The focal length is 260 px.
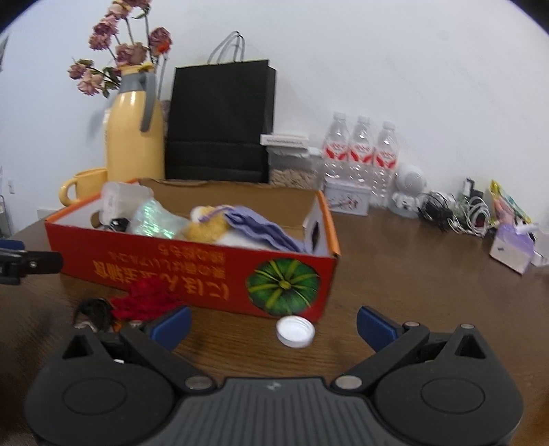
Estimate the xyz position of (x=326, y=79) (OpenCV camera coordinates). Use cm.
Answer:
(13.0, -42.9, 54.2)

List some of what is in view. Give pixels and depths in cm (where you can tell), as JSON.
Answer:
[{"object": "tin", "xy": [347, 202], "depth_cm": 53.6}, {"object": "purple pouch", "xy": [261, 230], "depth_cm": 23.1}, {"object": "red cardboard box", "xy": [192, 271], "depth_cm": 20.9}, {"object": "yellow plush", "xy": [206, 226], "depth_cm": 23.7}, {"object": "white bottle cap", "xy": [295, 331], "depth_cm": 20.1}, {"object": "tissue box", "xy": [511, 247]}]

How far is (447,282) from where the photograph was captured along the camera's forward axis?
305 millimetres

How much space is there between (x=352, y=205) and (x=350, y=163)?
120 millimetres

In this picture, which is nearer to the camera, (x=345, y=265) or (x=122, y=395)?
(x=122, y=395)

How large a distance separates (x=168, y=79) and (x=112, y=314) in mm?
708

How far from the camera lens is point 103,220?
1.028ft

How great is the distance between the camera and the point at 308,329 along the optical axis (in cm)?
20.4

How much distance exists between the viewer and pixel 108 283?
0.233 meters

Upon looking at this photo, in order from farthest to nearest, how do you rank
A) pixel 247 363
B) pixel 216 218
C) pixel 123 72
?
pixel 123 72 → pixel 216 218 → pixel 247 363

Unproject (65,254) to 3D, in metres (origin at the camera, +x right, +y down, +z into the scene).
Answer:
(-0.245, 0.008, 0.223)

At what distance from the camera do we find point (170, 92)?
0.598m

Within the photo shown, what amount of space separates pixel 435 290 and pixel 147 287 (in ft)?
1.086

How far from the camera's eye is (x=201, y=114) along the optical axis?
1.737 feet

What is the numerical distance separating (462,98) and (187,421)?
2.716 feet

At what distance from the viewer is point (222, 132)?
53.8 cm

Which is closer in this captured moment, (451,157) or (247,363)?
(247,363)

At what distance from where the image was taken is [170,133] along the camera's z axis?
556mm
